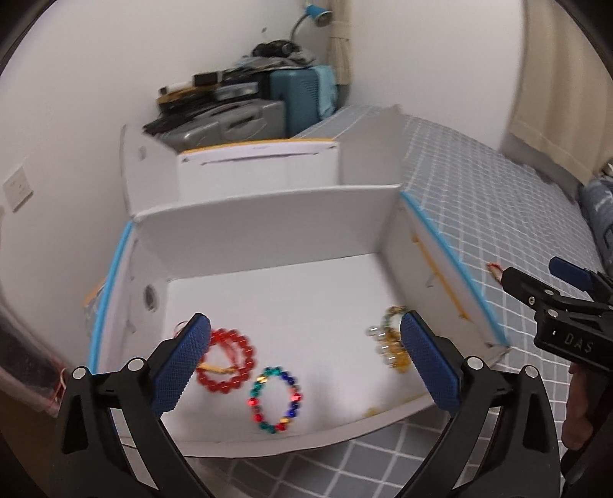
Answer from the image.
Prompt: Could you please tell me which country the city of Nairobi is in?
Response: Nairobi is in Kenya.

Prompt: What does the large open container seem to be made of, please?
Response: Cardboard

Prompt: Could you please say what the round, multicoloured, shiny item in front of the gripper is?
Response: A beaded bracelet

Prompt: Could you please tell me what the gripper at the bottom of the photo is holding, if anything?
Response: Nothing, it's empty

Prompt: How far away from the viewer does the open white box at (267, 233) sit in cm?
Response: 29 cm

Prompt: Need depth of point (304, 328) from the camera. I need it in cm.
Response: 27 cm

